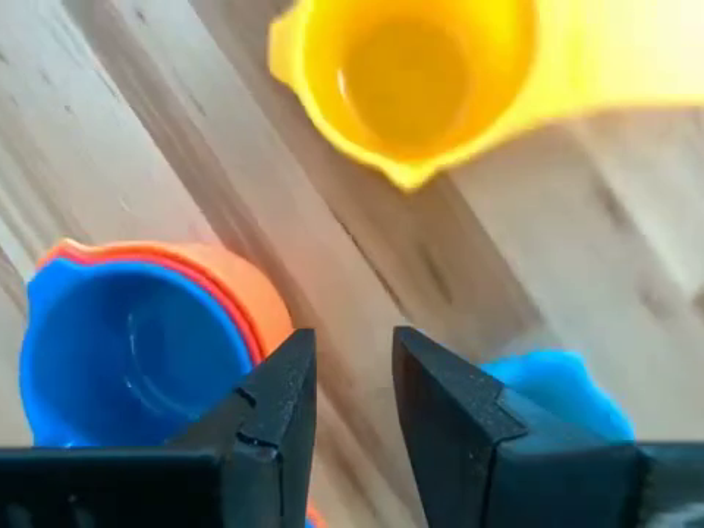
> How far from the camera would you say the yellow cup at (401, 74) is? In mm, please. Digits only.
177
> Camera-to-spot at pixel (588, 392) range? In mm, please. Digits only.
151
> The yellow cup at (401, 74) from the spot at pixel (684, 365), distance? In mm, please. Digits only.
148
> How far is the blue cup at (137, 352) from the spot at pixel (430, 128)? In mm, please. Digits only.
138
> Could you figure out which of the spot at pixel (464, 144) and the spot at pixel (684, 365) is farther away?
spot at pixel (684, 365)
